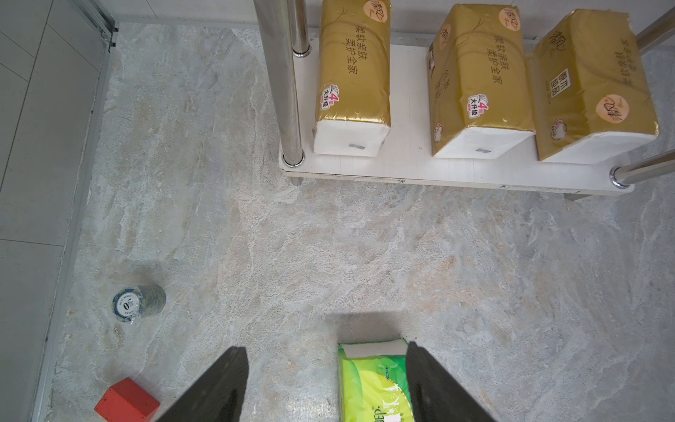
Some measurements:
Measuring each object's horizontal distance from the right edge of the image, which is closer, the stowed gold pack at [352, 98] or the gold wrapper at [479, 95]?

The gold wrapper.

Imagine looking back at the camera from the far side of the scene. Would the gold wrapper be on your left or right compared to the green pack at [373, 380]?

Left.

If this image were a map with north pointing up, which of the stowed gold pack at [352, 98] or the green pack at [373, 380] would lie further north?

The stowed gold pack.

